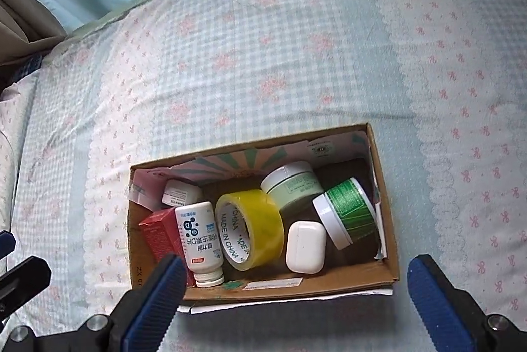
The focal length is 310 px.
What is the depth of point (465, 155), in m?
0.370
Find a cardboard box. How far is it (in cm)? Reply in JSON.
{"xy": [339, 153], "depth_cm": 37.5}
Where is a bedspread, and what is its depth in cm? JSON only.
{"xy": [520, 162], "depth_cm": 34.5}
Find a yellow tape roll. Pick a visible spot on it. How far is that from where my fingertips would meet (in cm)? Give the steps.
Where the fingertips would meet: at (296, 261), depth ≈ 12.9 cm
Yellow tape roll: at (247, 216), depth ≈ 33.1 cm
Ahead = object depth − fingertip depth = 33.1 − 12.9 = 20.2 cm
Right of the fingertips ≈ -5.2 cm
Down from the fingertips ≈ 0.7 cm
Total distance = √(ahead² + right² + down²) = √(20.2² + (-5.2)² + 0.7²) = 20.9 cm
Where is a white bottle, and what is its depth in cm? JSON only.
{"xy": [194, 218], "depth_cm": 35.6}
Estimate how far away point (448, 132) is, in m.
0.383
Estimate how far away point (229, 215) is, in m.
0.396
